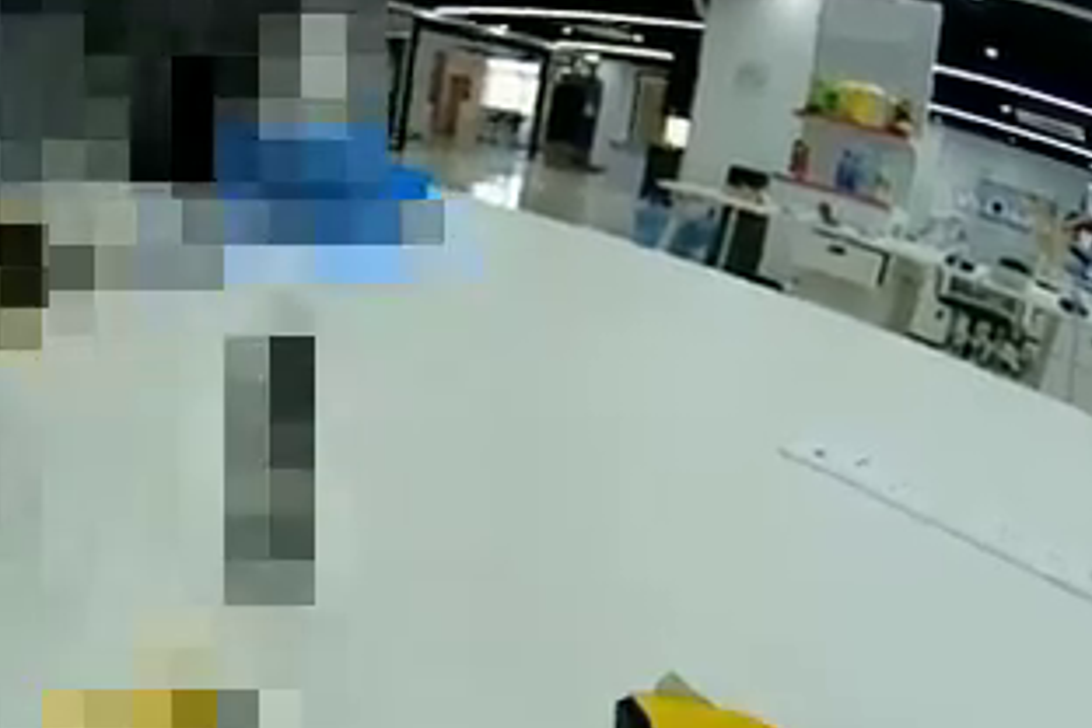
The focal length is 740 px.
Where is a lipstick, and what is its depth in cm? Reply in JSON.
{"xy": [267, 467], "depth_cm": 36.8}
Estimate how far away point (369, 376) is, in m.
0.51
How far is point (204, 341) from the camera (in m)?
0.52
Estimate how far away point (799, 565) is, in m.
0.34
